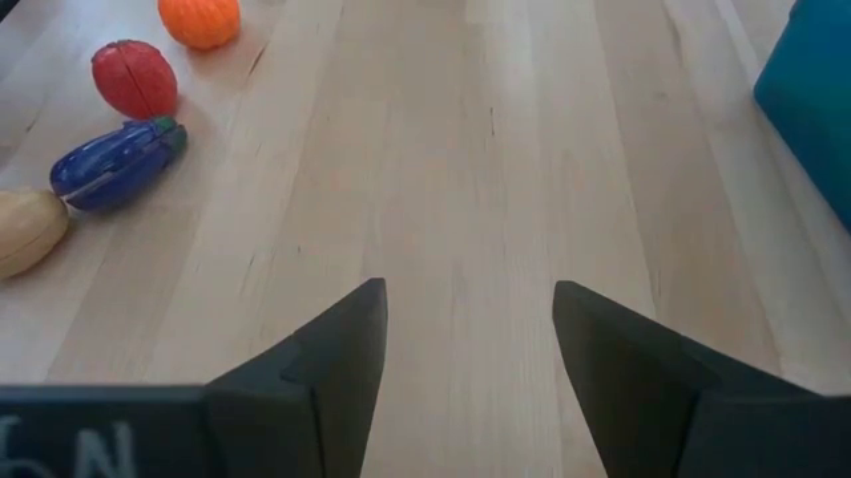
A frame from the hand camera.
Q: Which side edge of the image is the red toy fruit near (130, 68) close to, right or left?
A: Left.
Q: If each object's y is its pixel distance from the top edge of the image, which is nearer zero, the tan potato or the red toy fruit near (130, 68)?
A: The red toy fruit.
